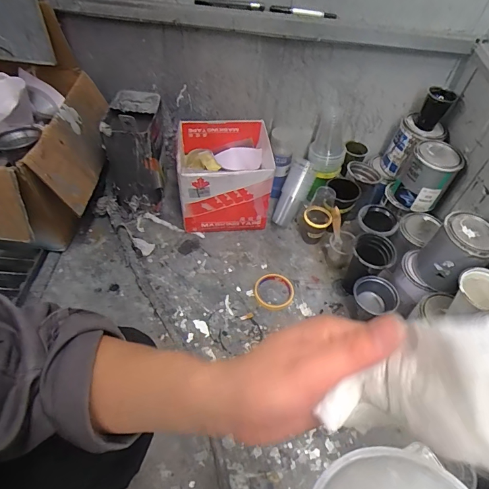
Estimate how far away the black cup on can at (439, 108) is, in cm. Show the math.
Edge pixels: (445, 88), (426, 131)
Real span ≈ 10.9 cm
Span in pixels = √((445 − 426)² + (131 − 88)²) = 47 px
Focal length ≈ 370 px
Depth = focal length × real span / span in pixels = 370 × 10.9 / 47 = 85.8 cm
